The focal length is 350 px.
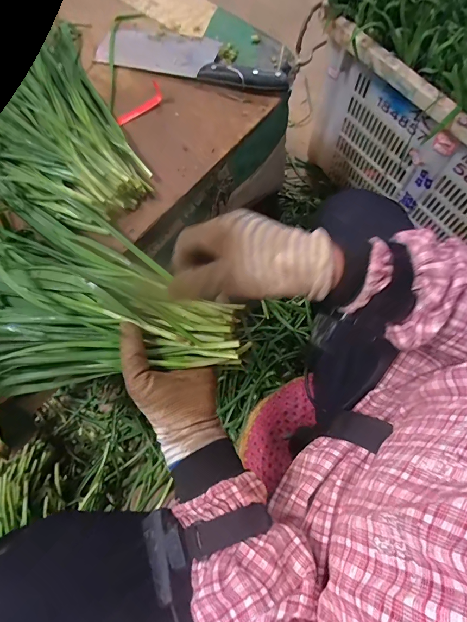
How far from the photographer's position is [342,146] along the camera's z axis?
29.95 inches

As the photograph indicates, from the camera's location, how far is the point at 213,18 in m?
0.54

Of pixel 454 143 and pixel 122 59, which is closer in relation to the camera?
pixel 122 59

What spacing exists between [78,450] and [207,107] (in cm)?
62.8

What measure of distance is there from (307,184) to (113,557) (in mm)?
843

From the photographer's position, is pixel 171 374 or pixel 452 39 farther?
pixel 452 39

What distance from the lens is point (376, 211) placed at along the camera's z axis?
46.9cm

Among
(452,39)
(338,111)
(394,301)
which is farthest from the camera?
(338,111)

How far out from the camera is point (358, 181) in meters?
0.79

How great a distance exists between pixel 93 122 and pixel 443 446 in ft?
1.59

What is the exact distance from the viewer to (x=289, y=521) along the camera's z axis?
1.072ft

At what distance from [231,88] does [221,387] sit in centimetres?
47.4

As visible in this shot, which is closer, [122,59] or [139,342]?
[139,342]

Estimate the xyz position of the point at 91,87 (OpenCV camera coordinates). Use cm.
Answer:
(-19.6, -30.8, 48.1)

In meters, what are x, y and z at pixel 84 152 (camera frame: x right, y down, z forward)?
(-0.168, -0.179, 0.394)

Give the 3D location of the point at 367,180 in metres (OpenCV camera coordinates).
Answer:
(0.294, -0.287, 0.767)

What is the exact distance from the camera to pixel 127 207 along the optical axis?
0.42m

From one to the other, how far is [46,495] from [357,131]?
0.89 meters

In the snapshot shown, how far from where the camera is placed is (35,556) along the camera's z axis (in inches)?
11.98

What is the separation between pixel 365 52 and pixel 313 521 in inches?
26.29

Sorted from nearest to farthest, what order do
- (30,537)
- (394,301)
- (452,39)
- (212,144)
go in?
(30,537)
(394,301)
(212,144)
(452,39)

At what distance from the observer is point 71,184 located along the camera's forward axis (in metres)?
0.42

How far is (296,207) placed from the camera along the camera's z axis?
32.80 inches
